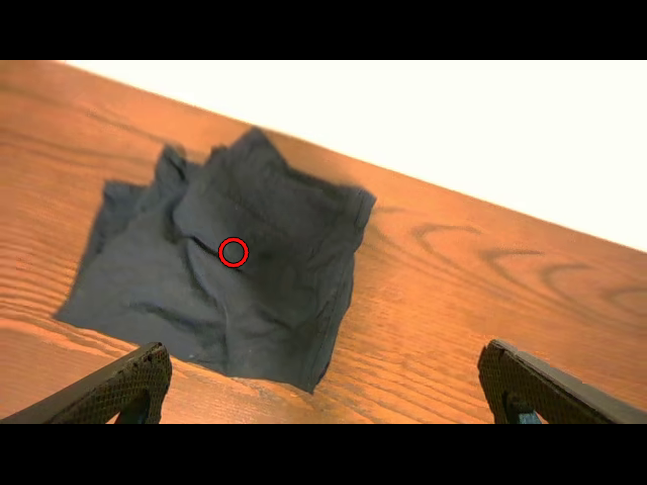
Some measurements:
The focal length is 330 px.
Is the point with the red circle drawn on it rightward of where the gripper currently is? No
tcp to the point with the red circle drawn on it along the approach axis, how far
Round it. 25 cm
